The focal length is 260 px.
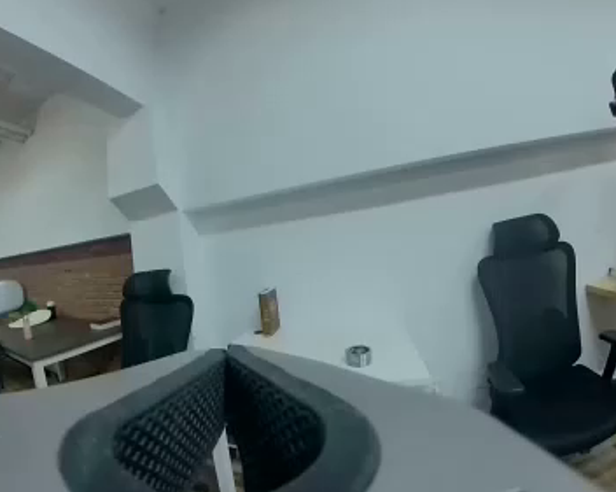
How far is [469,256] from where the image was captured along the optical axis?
1289 mm

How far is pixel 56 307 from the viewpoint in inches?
68.62

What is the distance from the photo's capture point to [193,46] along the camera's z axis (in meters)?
1.332

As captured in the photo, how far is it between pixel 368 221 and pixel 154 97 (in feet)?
4.594

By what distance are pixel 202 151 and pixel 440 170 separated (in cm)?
128.0

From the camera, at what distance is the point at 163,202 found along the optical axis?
1.299m

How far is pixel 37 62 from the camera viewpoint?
0.513 m

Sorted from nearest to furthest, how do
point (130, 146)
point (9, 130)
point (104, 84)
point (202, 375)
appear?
1. point (202, 375)
2. point (104, 84)
3. point (130, 146)
4. point (9, 130)

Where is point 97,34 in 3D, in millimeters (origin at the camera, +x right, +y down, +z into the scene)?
(-897, -969, 714)

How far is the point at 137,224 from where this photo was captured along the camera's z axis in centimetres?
138.1

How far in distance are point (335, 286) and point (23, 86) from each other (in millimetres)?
3625

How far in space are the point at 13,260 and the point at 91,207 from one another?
176.4 centimetres

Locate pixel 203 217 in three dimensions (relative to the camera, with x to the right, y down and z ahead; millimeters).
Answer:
(-611, -162, 1472)

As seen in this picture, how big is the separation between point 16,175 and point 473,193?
4.274 metres

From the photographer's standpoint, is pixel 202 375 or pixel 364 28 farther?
pixel 364 28

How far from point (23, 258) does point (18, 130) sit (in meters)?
1.580

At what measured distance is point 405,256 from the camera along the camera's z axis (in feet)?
4.408

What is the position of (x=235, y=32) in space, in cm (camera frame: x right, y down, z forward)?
(-38.6, -134.8, 131.4)

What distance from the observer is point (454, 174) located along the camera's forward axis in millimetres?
1287

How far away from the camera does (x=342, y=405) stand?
76 mm

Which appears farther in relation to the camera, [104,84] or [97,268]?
[97,268]

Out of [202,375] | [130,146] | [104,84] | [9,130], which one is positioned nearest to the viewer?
[202,375]
